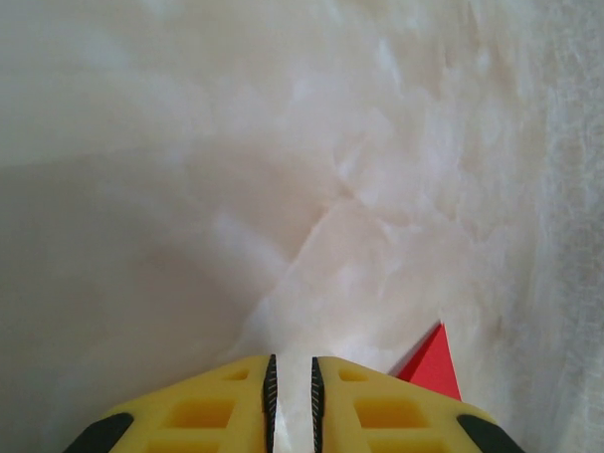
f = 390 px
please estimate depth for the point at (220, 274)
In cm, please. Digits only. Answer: 9.1
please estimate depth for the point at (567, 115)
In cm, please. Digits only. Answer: 28.2
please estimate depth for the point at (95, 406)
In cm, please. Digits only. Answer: 7.2
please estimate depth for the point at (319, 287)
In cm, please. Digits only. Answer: 11.2
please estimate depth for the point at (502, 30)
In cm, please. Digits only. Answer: 20.5
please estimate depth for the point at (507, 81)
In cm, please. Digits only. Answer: 20.9
